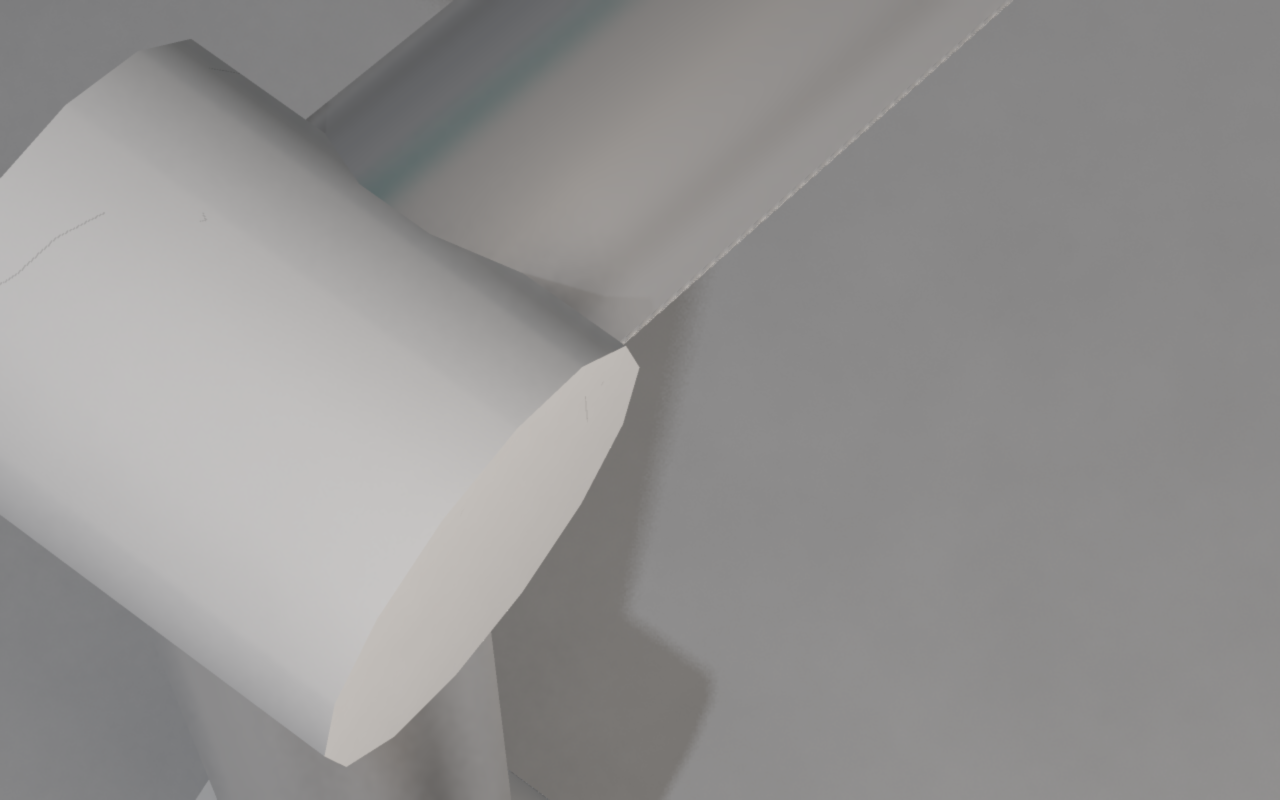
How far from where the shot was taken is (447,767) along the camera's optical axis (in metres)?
0.93

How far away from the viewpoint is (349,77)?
4.816ft

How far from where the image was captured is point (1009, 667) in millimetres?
1393

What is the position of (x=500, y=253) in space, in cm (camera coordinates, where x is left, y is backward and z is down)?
(2.6, -75.0, -2.7)

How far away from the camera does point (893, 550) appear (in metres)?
1.41

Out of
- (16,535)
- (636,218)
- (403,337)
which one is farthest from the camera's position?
(16,535)

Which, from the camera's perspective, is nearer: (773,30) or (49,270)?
(49,270)

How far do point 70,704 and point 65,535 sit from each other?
649 mm

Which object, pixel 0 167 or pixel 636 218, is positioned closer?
pixel 636 218

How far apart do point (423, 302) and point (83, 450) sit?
0.218ft

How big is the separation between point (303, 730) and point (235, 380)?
0.222 feet

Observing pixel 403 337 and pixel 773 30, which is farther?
pixel 773 30

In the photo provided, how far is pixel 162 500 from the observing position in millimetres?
723

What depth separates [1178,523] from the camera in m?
1.41

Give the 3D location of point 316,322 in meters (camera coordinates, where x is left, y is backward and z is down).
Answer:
(0.057, -0.719, -0.014)

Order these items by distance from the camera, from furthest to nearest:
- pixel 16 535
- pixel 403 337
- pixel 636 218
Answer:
pixel 16 535 > pixel 636 218 > pixel 403 337

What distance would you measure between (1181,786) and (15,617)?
0.40m

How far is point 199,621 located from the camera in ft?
2.40

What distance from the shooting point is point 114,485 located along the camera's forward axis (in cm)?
72.7

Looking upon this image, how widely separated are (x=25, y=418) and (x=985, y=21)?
0.23m

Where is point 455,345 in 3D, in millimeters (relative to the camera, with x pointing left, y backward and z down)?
(33, -722, -10)

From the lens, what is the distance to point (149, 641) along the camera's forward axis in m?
1.39
